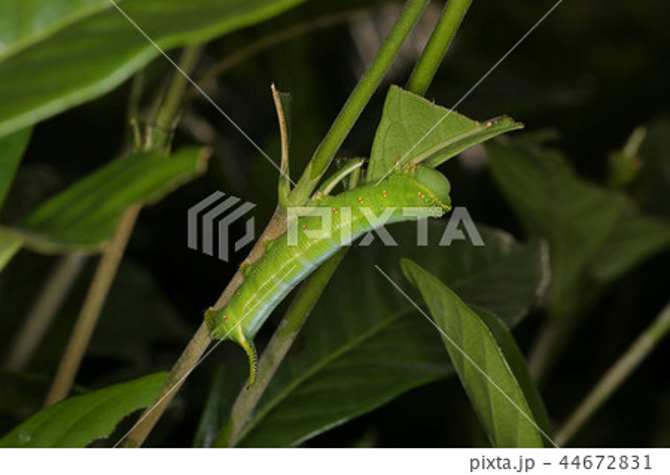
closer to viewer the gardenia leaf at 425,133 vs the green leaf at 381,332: The gardenia leaf
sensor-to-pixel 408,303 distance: 28 cm
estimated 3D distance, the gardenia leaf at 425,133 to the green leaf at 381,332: 8 cm
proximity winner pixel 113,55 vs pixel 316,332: Pixel 113,55
